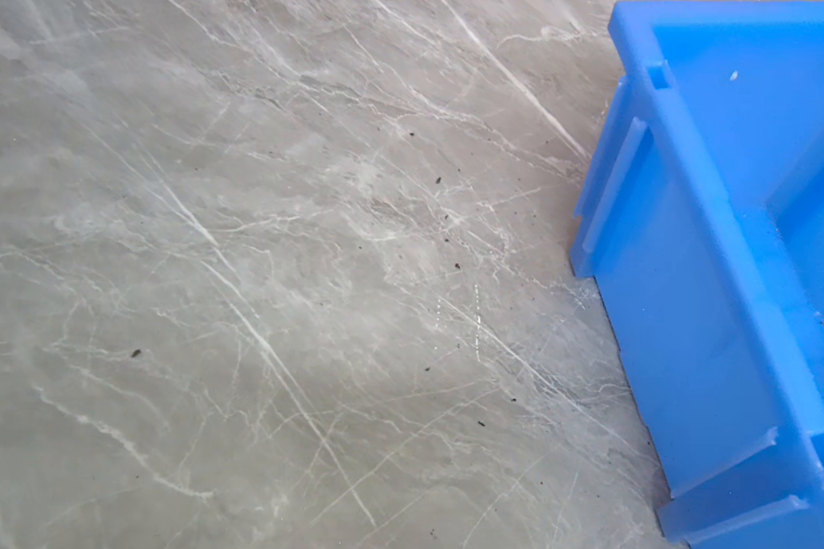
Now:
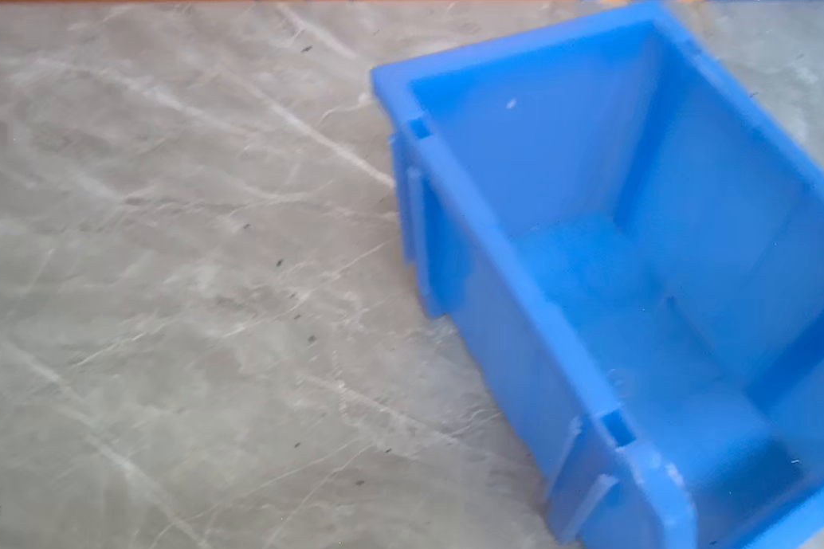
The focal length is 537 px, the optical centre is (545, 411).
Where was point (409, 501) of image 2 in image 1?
[526, 456]
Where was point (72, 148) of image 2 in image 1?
[258, 10]
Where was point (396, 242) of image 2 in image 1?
[555, 189]
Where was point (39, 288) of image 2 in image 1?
[207, 143]
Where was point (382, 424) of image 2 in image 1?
[512, 371]
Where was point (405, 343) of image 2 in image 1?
[547, 295]
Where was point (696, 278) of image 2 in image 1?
out of view
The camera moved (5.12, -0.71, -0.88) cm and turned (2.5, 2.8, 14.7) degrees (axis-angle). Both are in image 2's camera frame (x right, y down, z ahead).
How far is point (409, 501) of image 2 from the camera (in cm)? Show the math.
In image 1: (526, 456)
Lens distortion: small
With the camera's turn undone = (526, 456) rotated by (-2.5, -2.8, -14.7) degrees = (515, 486)
Disparity in x = 515 − 409 = 106 px
Pixels from centre = 515 − 545 = -30 px
Depth = (focal length × move right − pixels from centre × move ahead) / disparity = (537 × 5.12 − (-30) × (-0.88)) / 106 = (2749.44 − 26.4) / 106 = 2723.04 / 106 = 25.7 cm
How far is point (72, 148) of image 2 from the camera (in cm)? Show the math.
In image 1: (258, 10)
Lens distortion: small, but non-square pixels can throw off triangulation
Depth ≈ 31.7 cm
